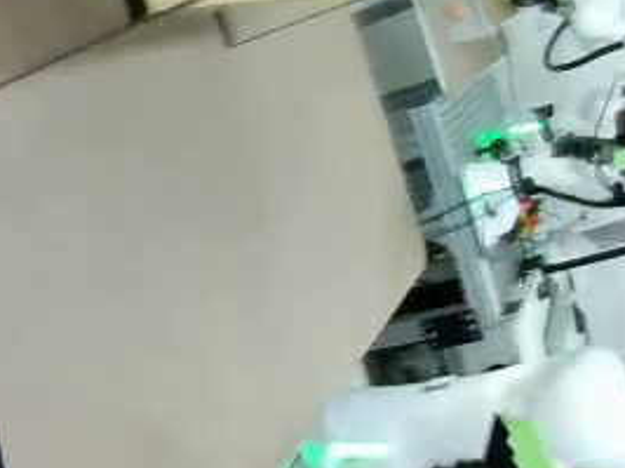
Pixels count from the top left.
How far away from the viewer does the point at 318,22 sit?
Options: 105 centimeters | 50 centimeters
105 centimeters
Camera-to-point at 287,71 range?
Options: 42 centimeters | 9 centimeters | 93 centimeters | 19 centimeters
93 centimeters
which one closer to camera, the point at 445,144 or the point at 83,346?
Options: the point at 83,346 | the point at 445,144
the point at 83,346
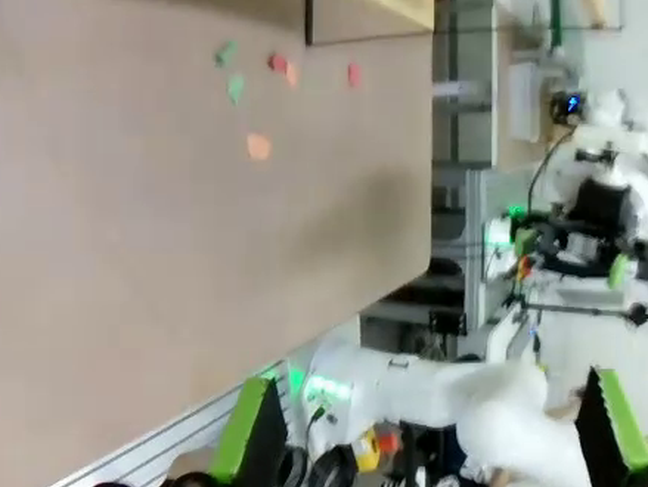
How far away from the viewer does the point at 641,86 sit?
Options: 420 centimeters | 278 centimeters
278 centimeters
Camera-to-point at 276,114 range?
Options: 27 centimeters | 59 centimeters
59 centimeters
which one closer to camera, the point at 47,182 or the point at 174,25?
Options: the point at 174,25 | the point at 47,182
the point at 47,182
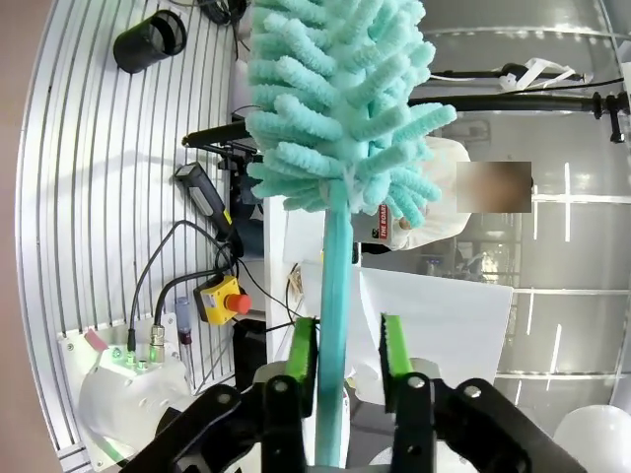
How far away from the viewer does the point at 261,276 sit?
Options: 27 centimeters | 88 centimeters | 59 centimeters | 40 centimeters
88 centimeters
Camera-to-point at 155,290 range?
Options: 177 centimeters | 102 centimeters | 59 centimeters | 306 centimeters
59 centimeters
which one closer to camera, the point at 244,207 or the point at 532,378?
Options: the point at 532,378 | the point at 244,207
the point at 244,207
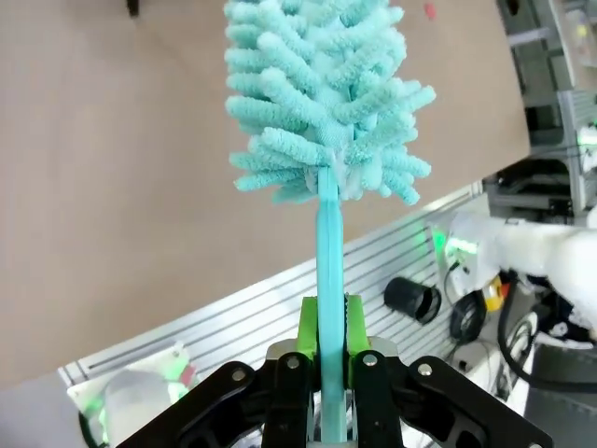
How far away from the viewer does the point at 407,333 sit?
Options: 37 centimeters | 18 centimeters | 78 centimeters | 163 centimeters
78 centimeters
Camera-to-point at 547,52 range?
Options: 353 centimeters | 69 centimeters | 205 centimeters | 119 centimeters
205 centimeters
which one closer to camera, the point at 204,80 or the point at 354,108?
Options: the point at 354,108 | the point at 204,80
the point at 354,108
